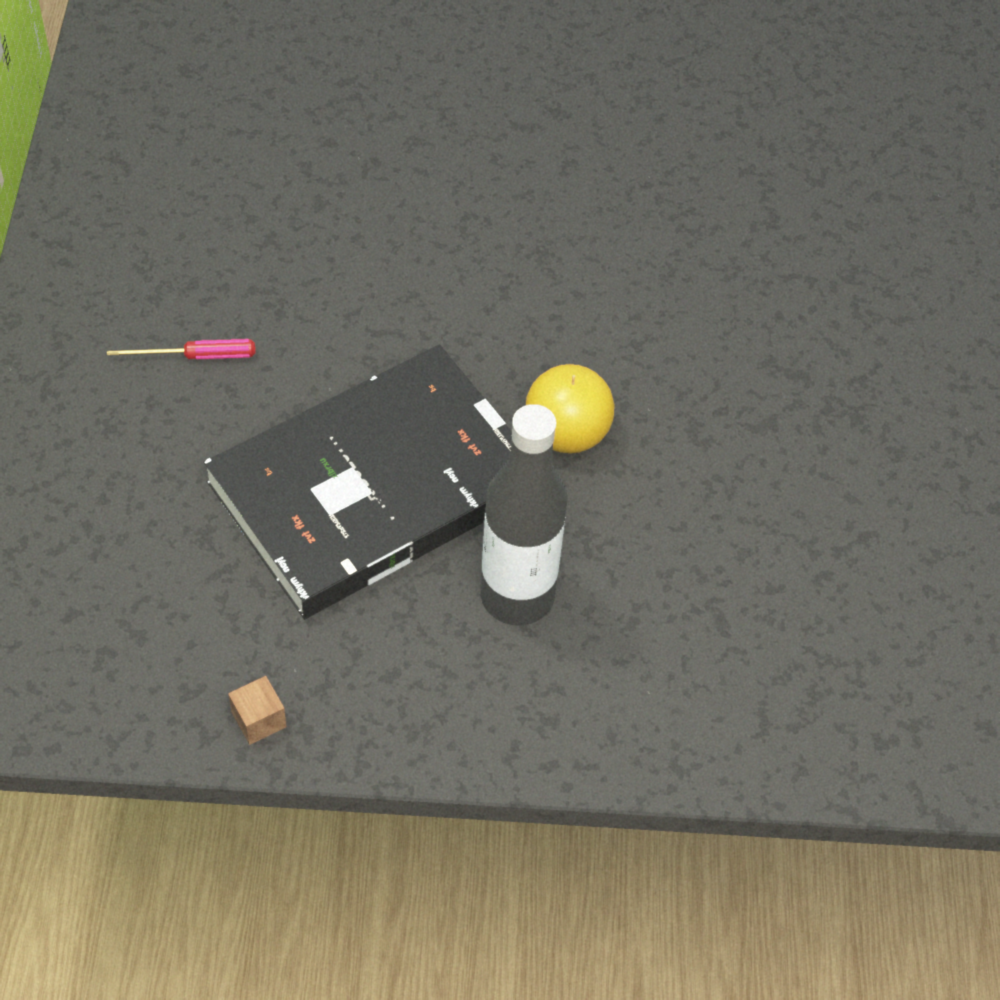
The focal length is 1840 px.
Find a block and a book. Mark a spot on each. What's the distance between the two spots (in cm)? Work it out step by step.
Block: at (257, 710), depth: about 136.8 cm
Book: at (365, 479), depth: about 149.2 cm
Difference across the image: about 18.8 cm
Depth difference = 149.2 - 136.8 = 12.4 cm
Total distance = sqrt(difference across the image^2 + depth difference^2) = sqrt(18.8^2 + 12.4^2) = 22.5 cm
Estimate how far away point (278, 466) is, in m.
1.495
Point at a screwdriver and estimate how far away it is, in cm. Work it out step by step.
Location: (205, 349)
Edge pixels: (107, 353), (254, 348)
Size in the image = sqrt((254 - 107)^2 + (353 - 348)^2) = 147 px
Real size: about 12.6 cm
Distance = focal length * real size / size in the image = 1840 * 12.6 / 147 = 157.7 cm
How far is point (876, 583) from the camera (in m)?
1.491
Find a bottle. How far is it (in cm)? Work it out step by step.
Location: (524, 524)
Edge pixels: (486, 510), (564, 520)
Size in the image = sqrt((564 - 486)^2 + (520 - 510)^2) = 79 px
Real size: about 5.7 cm
Distance = focal length * real size / size in the image = 1840 * 5.7 / 79 = 132.8 cm
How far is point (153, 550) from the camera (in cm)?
147.9
